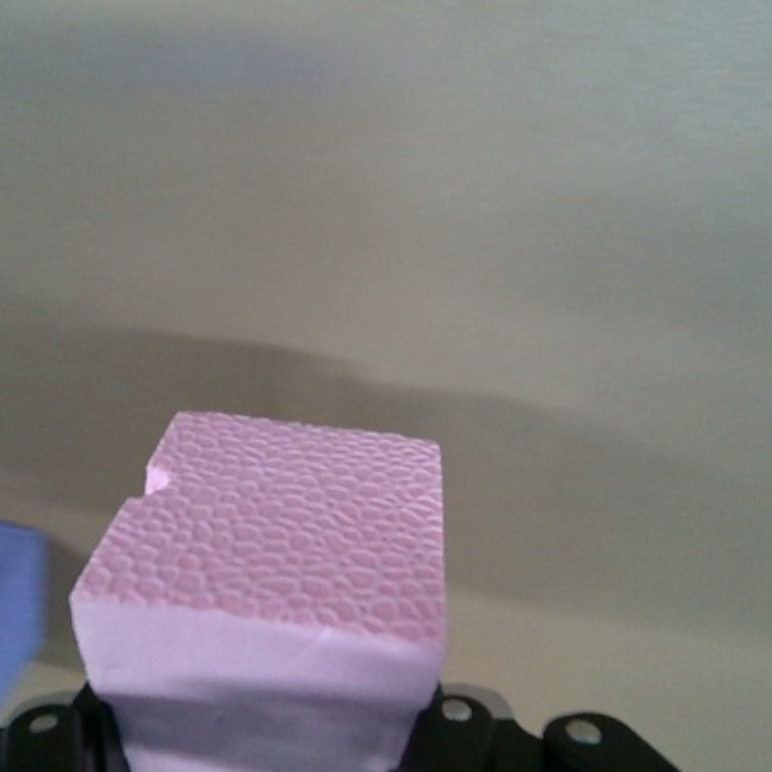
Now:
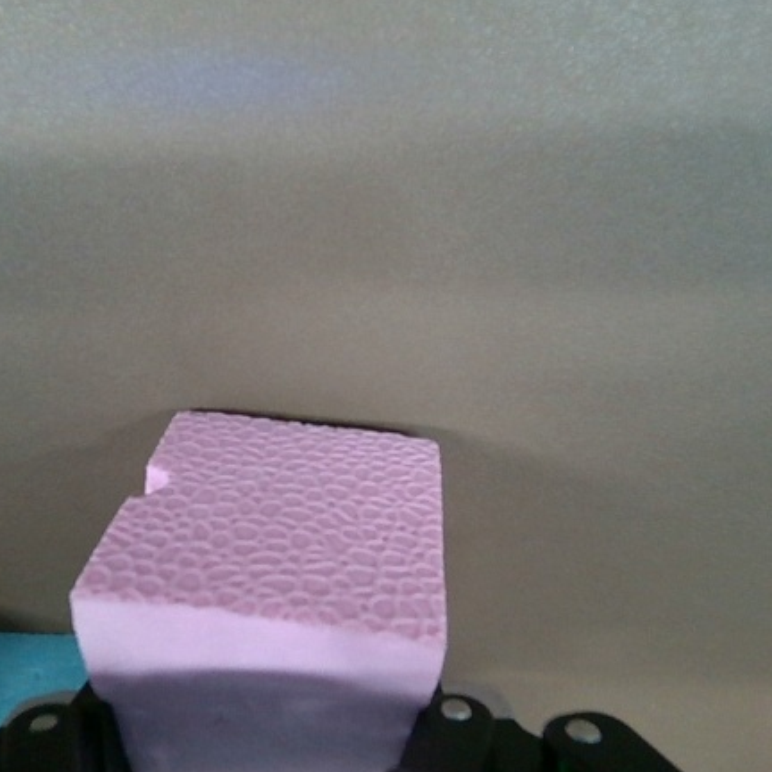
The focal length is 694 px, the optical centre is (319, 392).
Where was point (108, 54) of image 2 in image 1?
out of view
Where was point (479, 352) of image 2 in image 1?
[122, 346]
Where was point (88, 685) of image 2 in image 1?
on the gripper
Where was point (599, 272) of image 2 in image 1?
[206, 311]
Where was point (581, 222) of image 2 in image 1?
[194, 274]
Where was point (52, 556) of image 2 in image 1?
out of view
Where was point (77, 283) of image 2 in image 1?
out of view
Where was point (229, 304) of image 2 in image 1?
out of view
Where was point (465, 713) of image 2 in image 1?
on the gripper
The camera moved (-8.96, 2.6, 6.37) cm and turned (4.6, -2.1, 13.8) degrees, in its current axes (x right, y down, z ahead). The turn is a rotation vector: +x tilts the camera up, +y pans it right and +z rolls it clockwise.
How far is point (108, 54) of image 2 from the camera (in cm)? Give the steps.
Same point in image 1: out of view, so can't triangulate
Estimated depth ≈ 13.4 cm
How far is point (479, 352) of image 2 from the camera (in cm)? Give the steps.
Same point in image 1: (122, 346)
Lens distortion: small
Corrected for the turn = (122, 346) rotated by (-4.6, 2.1, -13.8) degrees = (150, 446)
Parallax in x = 150 - 479 = -329 px
Pixels from centre = 150 - 319 = -169 px
Depth = (focal length · move right - pixels from centre · move ahead) / parallax = (694 · (-8.96) - (-169) · 6.37) / (-329) = (-6218.24 - (-1076.53)) / (-329) = -5141.71 / (-329) = 15.6 cm
